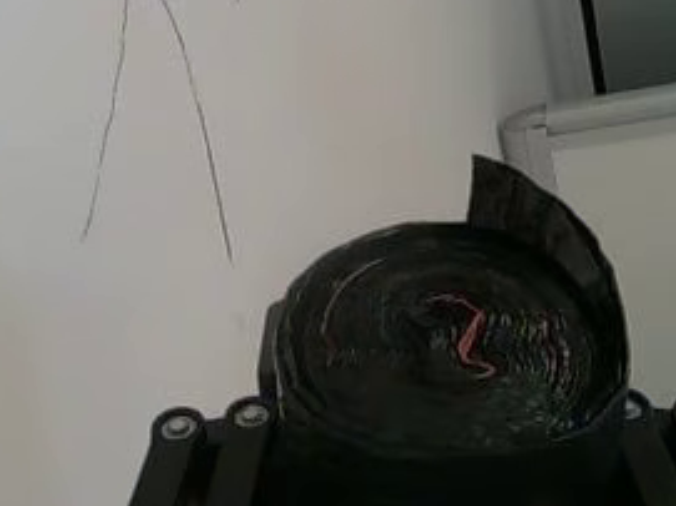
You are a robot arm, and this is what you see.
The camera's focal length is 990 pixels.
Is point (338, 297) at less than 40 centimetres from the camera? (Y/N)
Y.
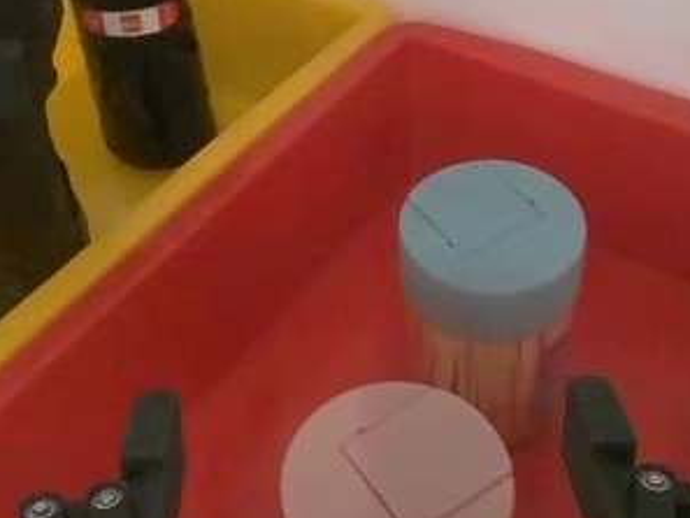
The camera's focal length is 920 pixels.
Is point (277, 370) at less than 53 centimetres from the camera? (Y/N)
Y.
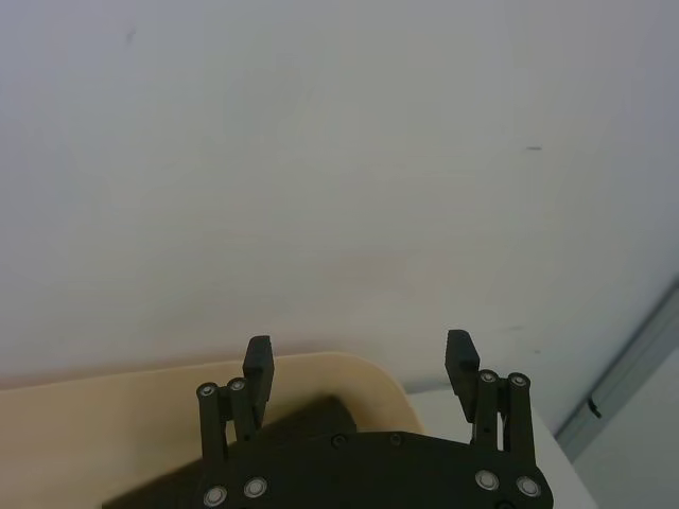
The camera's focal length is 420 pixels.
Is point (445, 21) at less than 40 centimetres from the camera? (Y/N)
Y.
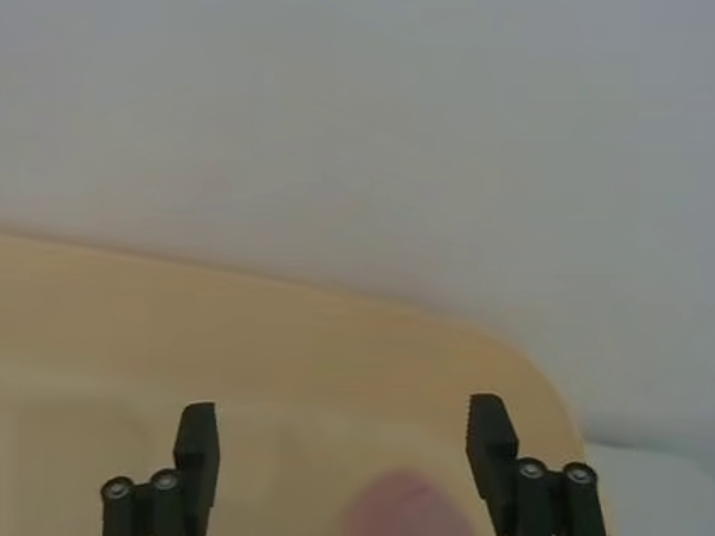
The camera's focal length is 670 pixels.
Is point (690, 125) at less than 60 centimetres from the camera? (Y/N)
Y.
